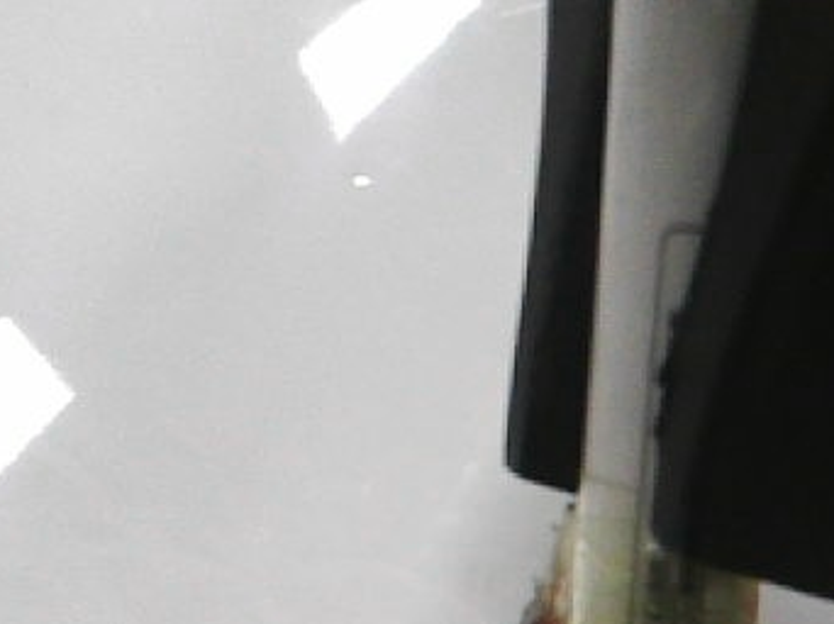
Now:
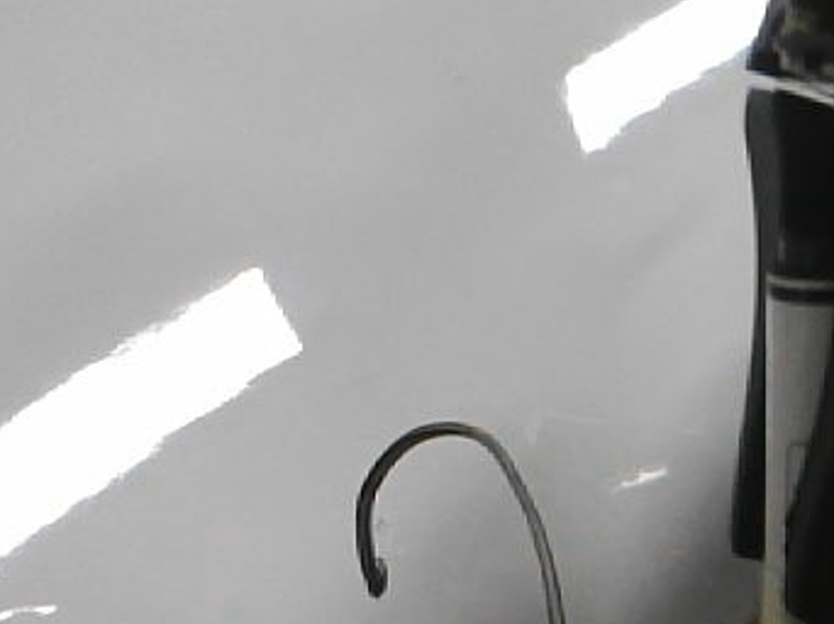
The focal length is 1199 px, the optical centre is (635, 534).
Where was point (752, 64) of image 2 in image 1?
out of view
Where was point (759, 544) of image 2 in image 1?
moved
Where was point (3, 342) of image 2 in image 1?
out of view
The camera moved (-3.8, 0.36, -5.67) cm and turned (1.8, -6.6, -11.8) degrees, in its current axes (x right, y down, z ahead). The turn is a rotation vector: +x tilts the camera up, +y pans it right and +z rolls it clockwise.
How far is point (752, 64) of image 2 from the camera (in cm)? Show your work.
Match in image 1: out of view, so can't triangulate
Depth by eye ≈ 17.2 cm
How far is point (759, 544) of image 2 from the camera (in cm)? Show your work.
Match in image 1: it moved, so can't triangulate
Depth by eye ≈ 19.6 cm
